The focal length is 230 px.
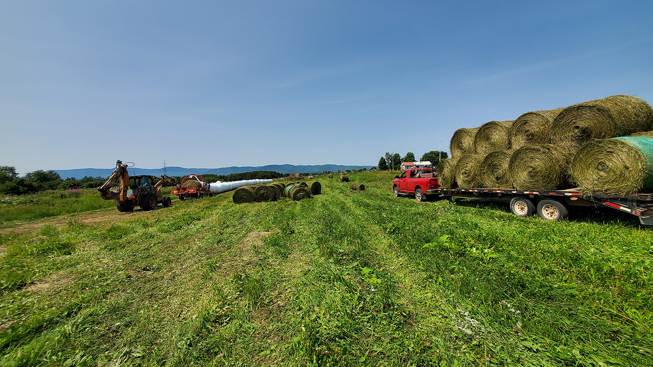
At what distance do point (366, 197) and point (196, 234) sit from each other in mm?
11027

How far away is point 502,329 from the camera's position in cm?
295

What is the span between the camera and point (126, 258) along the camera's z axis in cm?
588

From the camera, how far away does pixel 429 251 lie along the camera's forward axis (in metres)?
5.32

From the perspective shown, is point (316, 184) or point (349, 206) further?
point (316, 184)

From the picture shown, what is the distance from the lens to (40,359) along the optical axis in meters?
2.75

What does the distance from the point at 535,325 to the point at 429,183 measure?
37.2ft

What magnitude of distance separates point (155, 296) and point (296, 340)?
9.91 ft

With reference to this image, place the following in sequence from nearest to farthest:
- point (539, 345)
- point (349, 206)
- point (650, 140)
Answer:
point (539, 345), point (650, 140), point (349, 206)

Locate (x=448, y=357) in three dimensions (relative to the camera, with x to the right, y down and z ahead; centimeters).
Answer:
(137, 196, 262)

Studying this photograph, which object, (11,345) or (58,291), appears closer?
(11,345)

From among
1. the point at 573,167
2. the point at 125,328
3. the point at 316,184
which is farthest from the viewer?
the point at 316,184

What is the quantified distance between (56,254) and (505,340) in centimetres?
988

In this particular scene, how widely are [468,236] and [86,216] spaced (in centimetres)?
1935

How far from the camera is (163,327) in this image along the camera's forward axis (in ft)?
11.0

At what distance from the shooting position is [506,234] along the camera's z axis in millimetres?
6172

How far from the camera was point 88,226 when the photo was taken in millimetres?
9930

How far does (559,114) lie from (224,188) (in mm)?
29971

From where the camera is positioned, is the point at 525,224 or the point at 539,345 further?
the point at 525,224

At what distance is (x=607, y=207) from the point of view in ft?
22.9

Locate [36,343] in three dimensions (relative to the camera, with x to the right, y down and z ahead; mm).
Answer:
(-3693, 2040, 2945)

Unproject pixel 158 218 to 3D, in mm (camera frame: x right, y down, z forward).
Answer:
(-8116, 1679, 11219)

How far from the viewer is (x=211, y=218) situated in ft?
34.7
